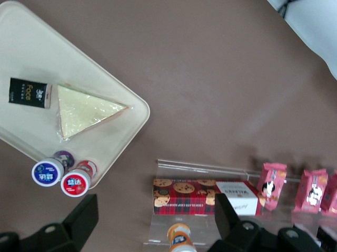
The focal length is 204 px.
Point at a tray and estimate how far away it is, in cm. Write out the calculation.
Position in the image: (26, 52)
Edges: (9, 143), (82, 52)
Size in pixels = sqrt((82 - 9)^2 + (143 - 52)^2) = 117 px
True size ≈ 26.9 cm
Depth = focal length * true size / size in pixels = 204 * 26.9 / 117 = 46.9 cm
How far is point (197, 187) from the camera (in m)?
0.46
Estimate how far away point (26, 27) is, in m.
0.43
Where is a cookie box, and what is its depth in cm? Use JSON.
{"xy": [205, 197], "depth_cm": 41.7}
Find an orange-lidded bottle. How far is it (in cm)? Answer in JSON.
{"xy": [180, 237], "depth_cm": 39.8}
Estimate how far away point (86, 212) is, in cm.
12.0
